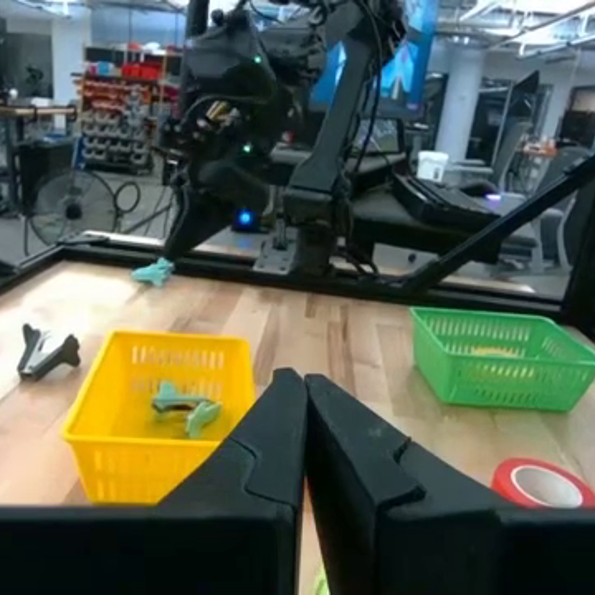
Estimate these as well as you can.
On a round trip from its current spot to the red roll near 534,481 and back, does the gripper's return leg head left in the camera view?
yes
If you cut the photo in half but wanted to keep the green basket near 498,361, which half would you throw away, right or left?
left
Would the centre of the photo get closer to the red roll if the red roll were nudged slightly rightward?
no
